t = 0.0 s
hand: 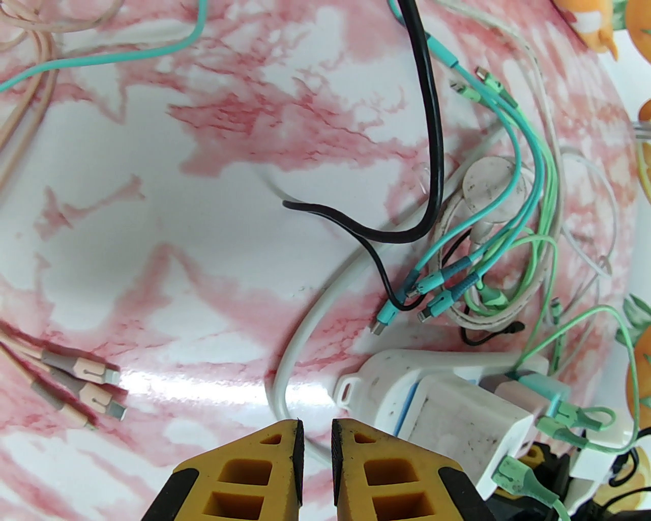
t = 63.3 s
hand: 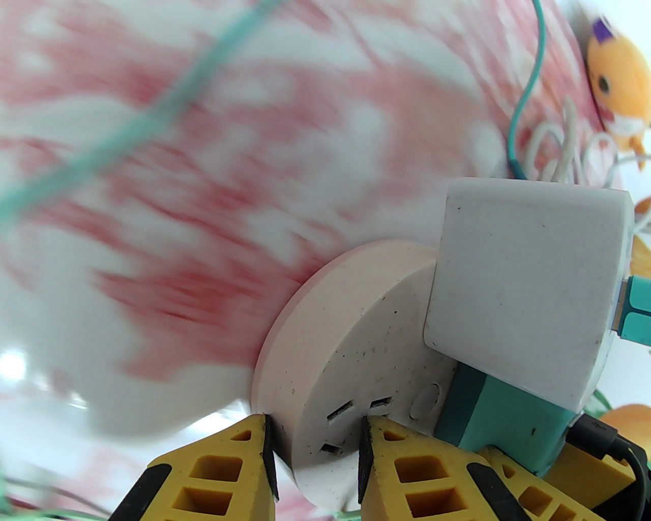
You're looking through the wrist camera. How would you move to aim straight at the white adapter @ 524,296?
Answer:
right: 0.050 meters, up: 0.046 meters
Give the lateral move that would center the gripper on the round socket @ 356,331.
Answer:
right: 0.015 meters
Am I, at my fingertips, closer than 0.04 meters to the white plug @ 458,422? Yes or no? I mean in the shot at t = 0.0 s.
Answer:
no
